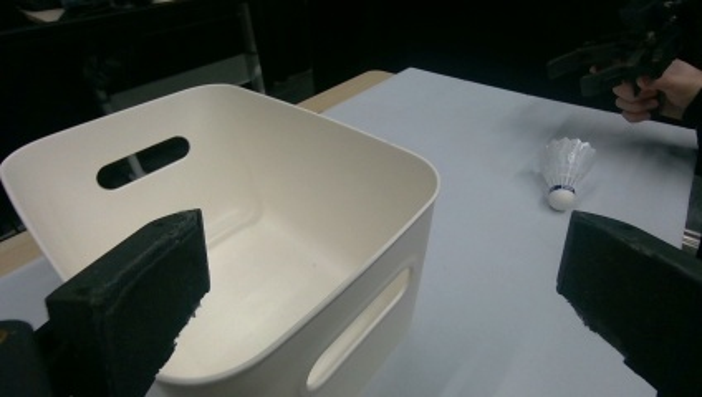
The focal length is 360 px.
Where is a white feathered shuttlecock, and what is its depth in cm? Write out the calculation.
Pixel: (568, 153)
Edges: (548, 200), (577, 139)
Size in the image = √((577 − 548)² + (200 − 139)²) = 68 px
Real size ≈ 8.0 cm
Depth = focal length × real size ÷ size in the image = 360 × 8.0 ÷ 68 = 42.4 cm
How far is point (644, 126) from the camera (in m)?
0.534
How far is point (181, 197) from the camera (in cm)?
35.7
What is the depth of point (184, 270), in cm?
7.4
